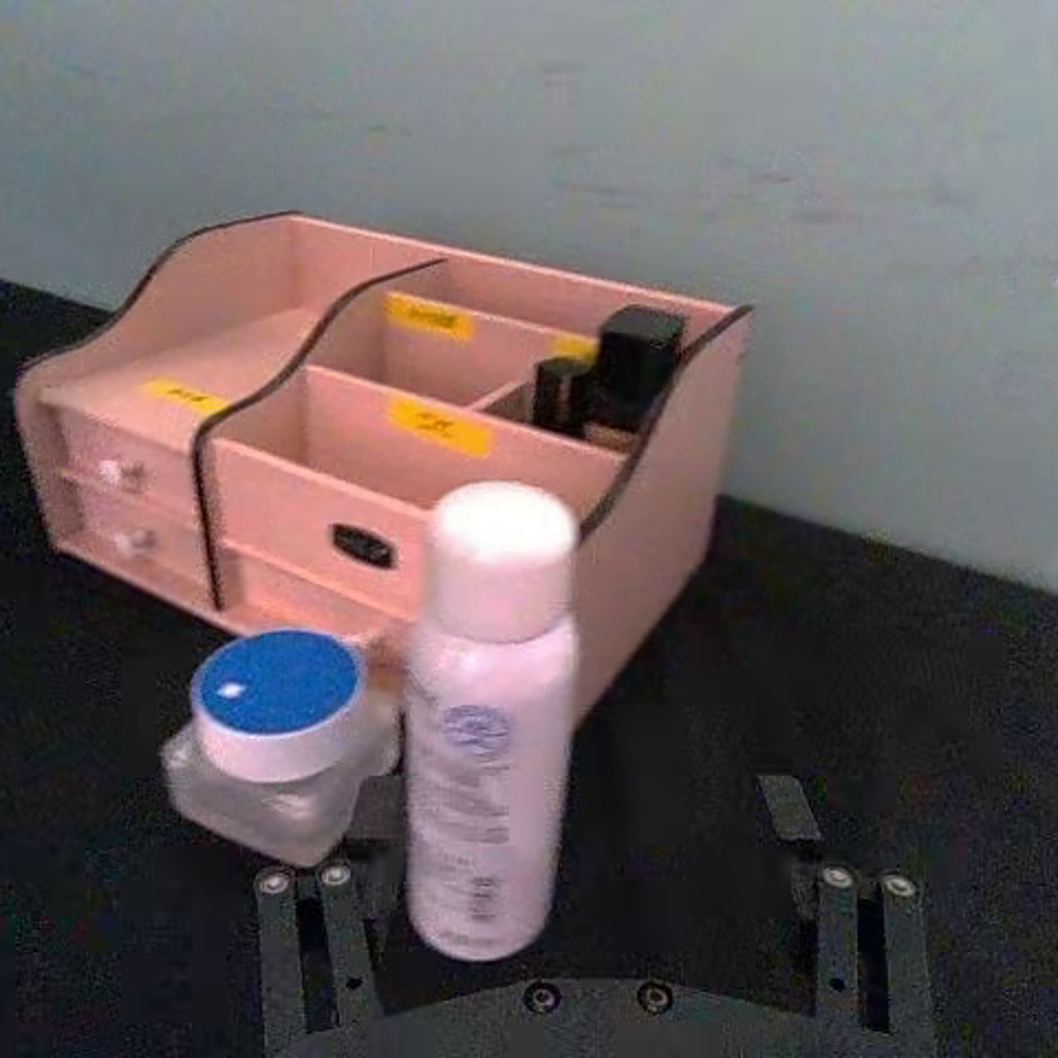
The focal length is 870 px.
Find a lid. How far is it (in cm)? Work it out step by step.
Location: (503, 541)
Edge pixels: (502, 483), (502, 640)
Size in the image = 640 - 483 = 157 px
True size: about 3.7 cm
Distance from the camera = focal length * true size / size in the image = 870 * 3.7 / 157 = 20.5 cm
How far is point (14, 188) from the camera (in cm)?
74.3
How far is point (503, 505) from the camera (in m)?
0.203
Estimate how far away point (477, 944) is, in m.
0.258
